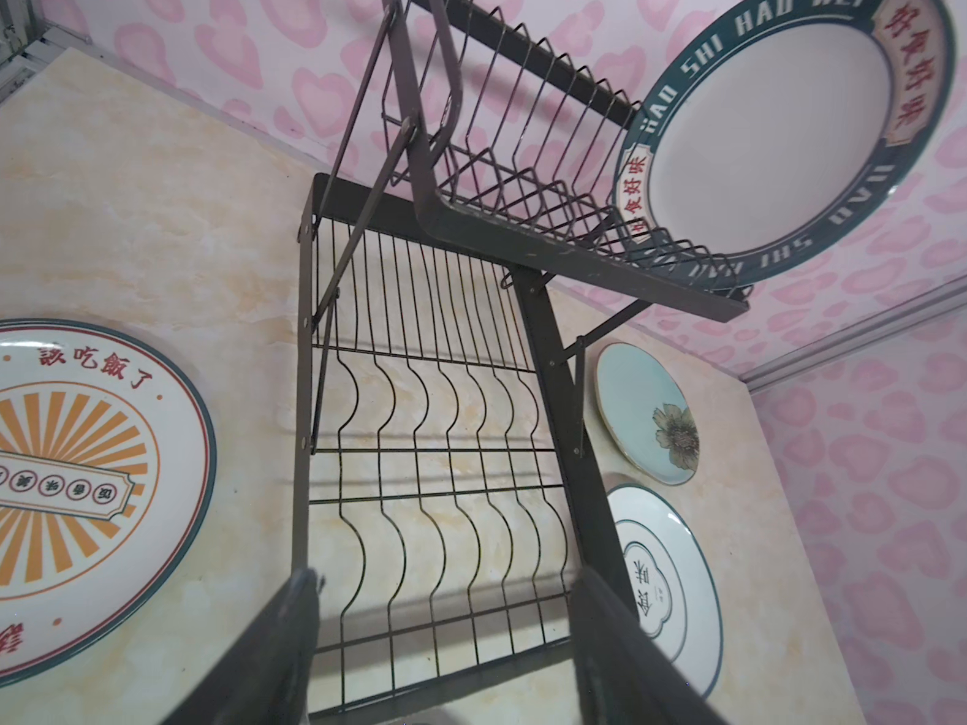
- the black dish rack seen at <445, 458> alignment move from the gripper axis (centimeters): 0.3 right / 17.8 down
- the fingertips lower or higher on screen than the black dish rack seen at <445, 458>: lower
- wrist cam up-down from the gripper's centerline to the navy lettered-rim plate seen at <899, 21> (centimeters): 14.1 up
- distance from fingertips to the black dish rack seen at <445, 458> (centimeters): 31.2
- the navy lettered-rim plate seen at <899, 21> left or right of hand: right
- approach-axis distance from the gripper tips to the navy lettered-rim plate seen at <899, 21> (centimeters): 22.2
